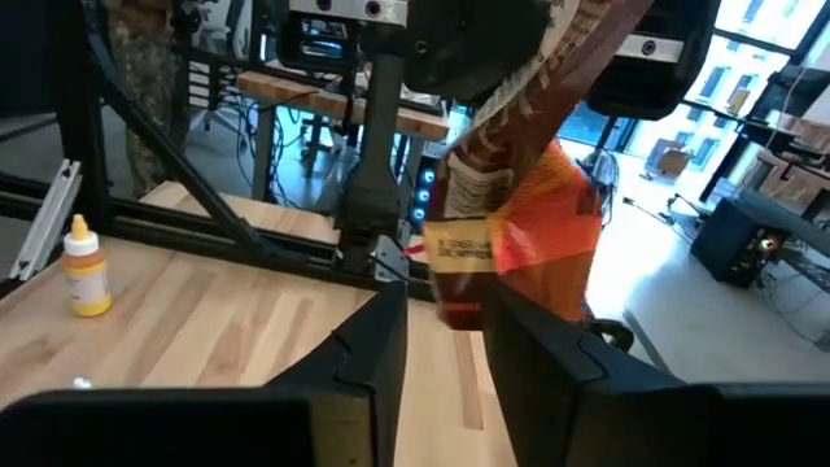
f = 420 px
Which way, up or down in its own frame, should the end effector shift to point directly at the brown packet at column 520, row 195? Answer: Up
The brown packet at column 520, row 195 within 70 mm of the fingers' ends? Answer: Yes
